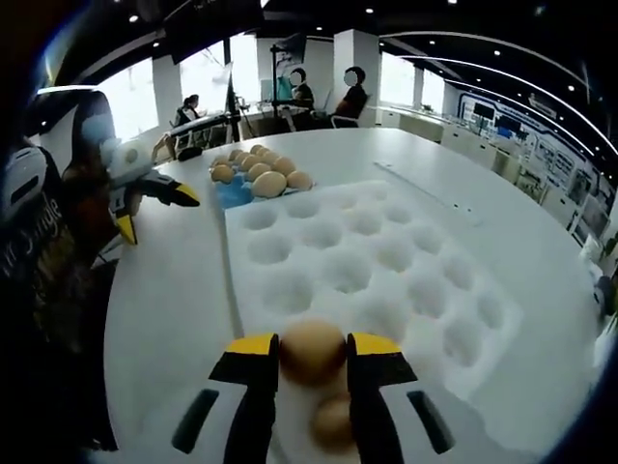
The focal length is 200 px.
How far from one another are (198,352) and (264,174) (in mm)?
241

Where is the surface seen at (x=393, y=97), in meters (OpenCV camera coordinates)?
(2.365, -4.166, 4.542)

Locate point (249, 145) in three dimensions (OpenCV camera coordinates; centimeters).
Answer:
(-22.1, -33.0, 63.7)

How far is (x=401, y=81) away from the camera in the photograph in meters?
4.320

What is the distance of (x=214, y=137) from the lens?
6.817ft

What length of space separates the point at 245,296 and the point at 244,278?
0.73 inches

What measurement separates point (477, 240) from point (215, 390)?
1.190 feet

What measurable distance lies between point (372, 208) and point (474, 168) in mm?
656

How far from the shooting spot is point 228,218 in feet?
0.768

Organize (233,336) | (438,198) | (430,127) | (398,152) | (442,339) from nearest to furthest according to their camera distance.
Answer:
(442,339), (233,336), (438,198), (398,152), (430,127)

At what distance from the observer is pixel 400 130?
94.0 centimetres

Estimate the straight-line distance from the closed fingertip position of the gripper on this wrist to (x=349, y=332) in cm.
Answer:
1.7

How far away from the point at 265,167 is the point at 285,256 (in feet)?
0.594

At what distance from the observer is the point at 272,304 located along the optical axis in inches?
5.81

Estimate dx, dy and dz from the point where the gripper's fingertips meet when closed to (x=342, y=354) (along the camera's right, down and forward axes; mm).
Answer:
(5, 9, -27)

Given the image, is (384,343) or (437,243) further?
(437,243)

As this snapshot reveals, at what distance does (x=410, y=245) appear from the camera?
7.75 inches

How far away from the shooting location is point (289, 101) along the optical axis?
160.8 cm

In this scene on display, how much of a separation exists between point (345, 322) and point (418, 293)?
2.73 inches

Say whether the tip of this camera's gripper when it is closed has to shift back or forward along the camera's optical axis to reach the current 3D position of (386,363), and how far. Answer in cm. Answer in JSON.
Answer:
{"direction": "back", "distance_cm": 5.6}

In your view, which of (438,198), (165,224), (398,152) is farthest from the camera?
(398,152)

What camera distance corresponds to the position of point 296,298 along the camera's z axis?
15.3 centimetres

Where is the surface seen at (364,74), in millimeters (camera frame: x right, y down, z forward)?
(582, -1848, 1677)

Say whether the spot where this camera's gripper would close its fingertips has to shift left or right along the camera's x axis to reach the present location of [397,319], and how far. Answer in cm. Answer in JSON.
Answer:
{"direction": "right", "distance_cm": 5.2}

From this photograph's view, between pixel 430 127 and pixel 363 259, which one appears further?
pixel 430 127

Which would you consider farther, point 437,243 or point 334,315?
point 437,243

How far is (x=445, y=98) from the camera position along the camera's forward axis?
4.635m
